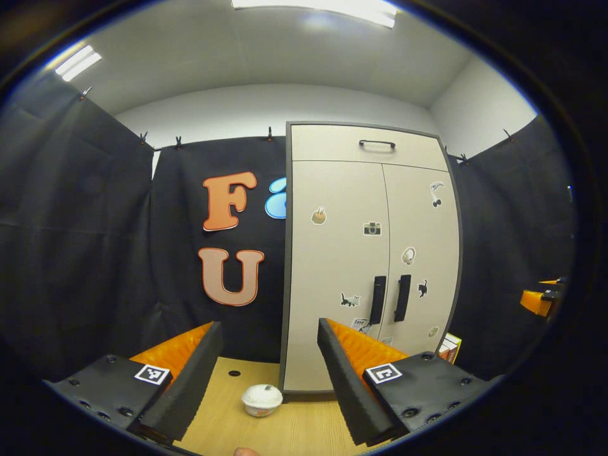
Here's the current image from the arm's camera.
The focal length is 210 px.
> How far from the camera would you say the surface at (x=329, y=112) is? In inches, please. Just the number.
63.6
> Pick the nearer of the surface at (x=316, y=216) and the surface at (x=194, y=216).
surface at (x=316, y=216)
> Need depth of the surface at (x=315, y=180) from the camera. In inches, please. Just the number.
20.9
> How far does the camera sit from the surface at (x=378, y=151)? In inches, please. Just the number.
21.6
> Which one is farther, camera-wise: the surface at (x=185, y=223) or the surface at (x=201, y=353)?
surface at (x=185, y=223)
